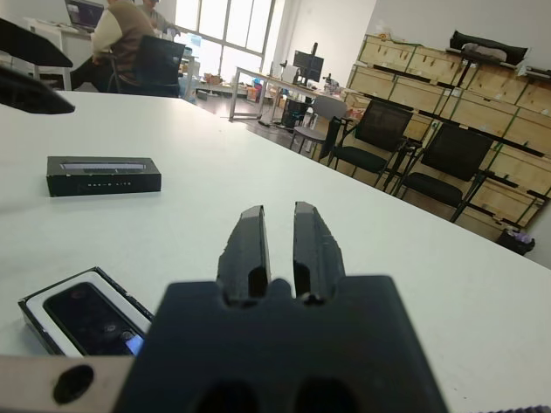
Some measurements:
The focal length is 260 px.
**Check which of the seated person at (x=128, y=37) and the surface at (x=213, y=121) is farther from the camera.**
the seated person at (x=128, y=37)

**How much distance separates the camera from the surface at (x=402, y=229) in centimeters?**
approx. 45cm

**I'd like the distance from the camera to the surface at (x=493, y=338). Measure in centimeters.**
approx. 26cm

**In this photo, does the surface at (x=319, y=124) lie less than 710cm from the point the shot was taken from? Return a boolean.**
true

**Find the distance between the surface at (x=196, y=28) and the camera. Measure in centimeters.**
approx. 449cm

**depth from camera for the surface at (x=526, y=155)
Measure in centimeters.**
approx. 216cm

**What's the range from the camera to the surface at (x=115, y=49) in centimeters?**
approx. 191cm

**In the actual world, the seated person at (x=128, y=37) is how far from the surface at (x=319, y=124) in centimeters?**
approx. 181cm

